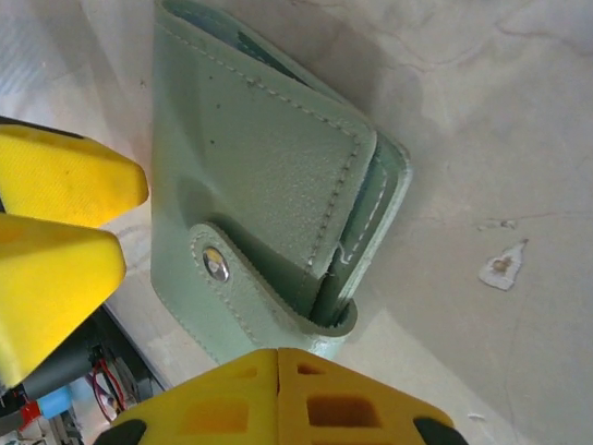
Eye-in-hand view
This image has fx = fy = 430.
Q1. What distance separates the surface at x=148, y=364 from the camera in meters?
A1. 0.278 m

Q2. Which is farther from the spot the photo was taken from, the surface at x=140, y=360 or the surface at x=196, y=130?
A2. the surface at x=140, y=360

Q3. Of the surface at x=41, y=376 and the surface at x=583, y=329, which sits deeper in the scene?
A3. the surface at x=41, y=376

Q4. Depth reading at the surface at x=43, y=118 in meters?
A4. 0.290 m

